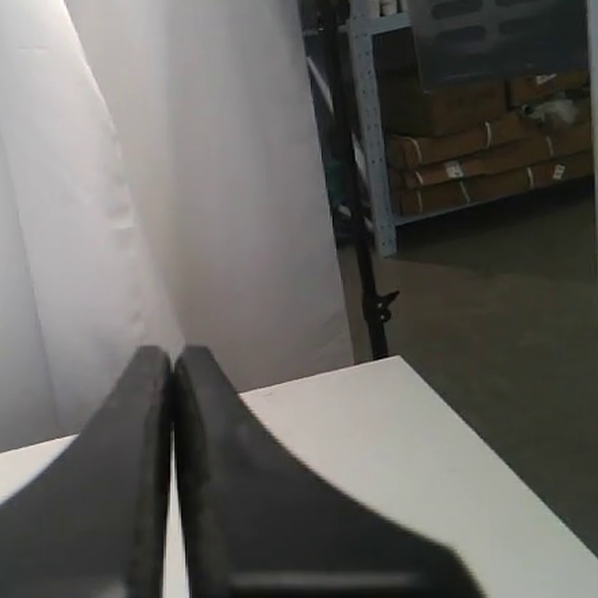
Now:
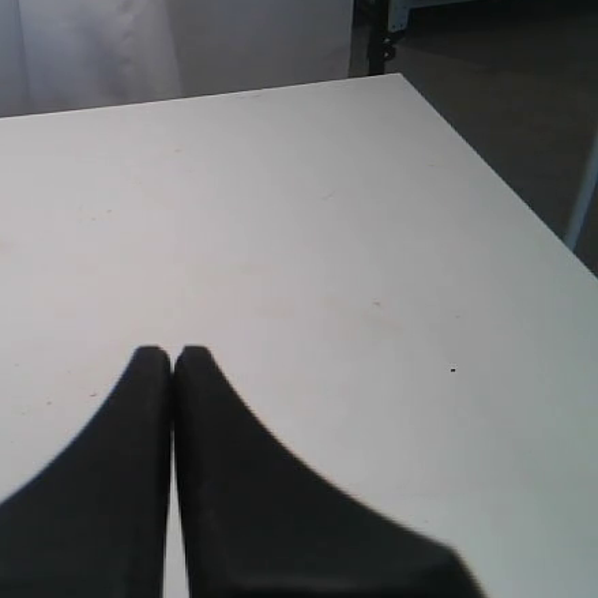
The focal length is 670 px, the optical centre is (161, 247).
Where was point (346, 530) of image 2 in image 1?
on the gripper
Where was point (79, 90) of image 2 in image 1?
[101, 393]
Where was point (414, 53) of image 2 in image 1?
[408, 266]
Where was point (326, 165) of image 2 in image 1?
[348, 477]
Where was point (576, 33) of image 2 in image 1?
[559, 226]
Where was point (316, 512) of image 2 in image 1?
on the gripper
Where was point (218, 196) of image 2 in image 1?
hidden
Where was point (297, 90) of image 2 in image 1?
[305, 384]
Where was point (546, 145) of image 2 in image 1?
[563, 343]
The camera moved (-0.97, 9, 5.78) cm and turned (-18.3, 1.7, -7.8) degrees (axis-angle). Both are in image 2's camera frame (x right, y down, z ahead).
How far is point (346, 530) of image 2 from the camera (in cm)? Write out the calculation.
Match in image 1: it moves with the camera, so can't triangulate
Depth by eye ~ 6.5 cm
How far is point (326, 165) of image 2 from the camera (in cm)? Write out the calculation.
Match in image 1: (348, 477)
Lens distortion: small
With the camera's turn undone = (348, 477) rotated by (18.3, -1.7, 7.8) degrees = (300, 274)
Shift in y = 274 - 165 = 109 px
Pixels from centre = 274 - 247 = 27 px
Depth = (focal length * move down - pixels from centre * move ahead) / shift = (670 * 9 - 27 * 5.78) / 109 = (6030 - 156.06) / 109 = 5873.94 / 109 = 53.9 cm
